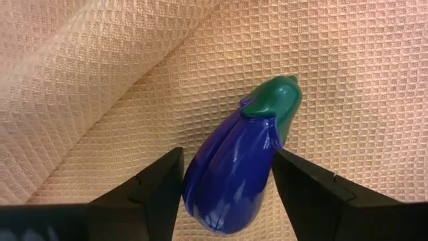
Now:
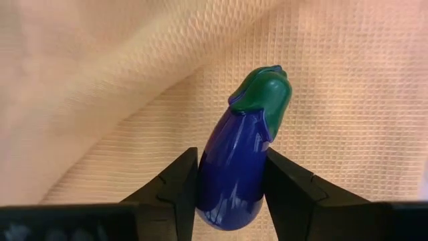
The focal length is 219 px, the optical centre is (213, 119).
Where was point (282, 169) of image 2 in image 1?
on the gripper
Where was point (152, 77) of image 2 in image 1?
[108, 67]
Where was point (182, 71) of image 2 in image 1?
[152, 55]
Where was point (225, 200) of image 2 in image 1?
moved
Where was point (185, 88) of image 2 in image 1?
[164, 80]
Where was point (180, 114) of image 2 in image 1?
[162, 115]
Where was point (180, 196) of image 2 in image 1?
on the gripper
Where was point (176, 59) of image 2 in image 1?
[137, 36]
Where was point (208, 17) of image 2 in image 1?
out of view
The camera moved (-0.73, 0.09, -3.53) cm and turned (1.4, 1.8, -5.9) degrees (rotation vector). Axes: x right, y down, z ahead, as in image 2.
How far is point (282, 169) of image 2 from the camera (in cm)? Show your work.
In image 1: it moves with the camera, so can't triangulate
Estimated depth ≈ 8.0 cm
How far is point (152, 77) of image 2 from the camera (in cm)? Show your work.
In image 1: (108, 67)
Lens distortion: small
With the camera's turn undone = (108, 67) rotated by (-1.4, -1.8, 5.9) degrees = (106, 61)
Shift in x = 106 − 152 = -46 px
Pixels from centre = 106 − 213 = -107 px
Depth = (focal length × move right − pixels from centre × move ahead) ÷ shift = (219 × (-0.73) − (-107) × (-3.53)) ÷ (-46) = (-159.87 − 377.71) ÷ (-46) = -537.58 ÷ (-46) = 11.7 cm
